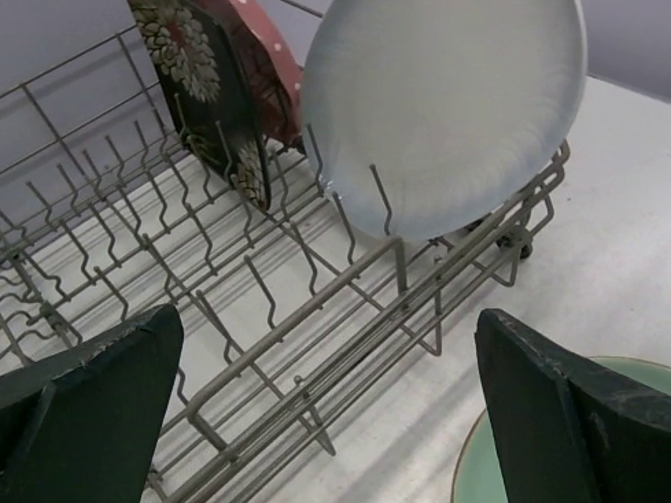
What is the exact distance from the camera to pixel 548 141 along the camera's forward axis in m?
0.32

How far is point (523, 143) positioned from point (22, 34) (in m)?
0.47

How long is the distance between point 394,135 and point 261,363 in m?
0.22

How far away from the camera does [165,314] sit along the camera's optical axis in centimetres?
13.9

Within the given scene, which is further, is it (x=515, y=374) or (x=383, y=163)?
(x=383, y=163)

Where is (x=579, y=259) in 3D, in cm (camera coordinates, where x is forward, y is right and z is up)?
(48.7, 22.3, -0.8)

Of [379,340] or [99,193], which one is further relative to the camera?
[99,193]

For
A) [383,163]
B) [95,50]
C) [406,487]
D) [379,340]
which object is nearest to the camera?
[379,340]

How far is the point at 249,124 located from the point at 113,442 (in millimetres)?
390

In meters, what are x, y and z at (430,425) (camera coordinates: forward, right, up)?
(0.414, 0.073, -0.135)

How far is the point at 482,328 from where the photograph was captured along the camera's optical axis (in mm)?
142

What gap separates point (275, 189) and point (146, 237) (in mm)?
144

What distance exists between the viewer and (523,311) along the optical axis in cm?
46.3

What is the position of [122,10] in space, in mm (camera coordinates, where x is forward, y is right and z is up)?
(564, -222, 252)

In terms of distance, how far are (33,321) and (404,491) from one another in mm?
373

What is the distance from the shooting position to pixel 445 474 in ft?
1.27

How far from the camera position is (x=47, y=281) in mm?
558

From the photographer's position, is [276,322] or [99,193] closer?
[276,322]

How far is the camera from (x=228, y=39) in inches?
16.40

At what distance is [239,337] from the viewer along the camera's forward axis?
0.49 meters

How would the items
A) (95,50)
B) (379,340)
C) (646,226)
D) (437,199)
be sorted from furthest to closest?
(95,50) → (646,226) → (437,199) → (379,340)

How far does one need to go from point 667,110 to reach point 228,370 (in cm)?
58.6

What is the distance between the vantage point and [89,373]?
99mm
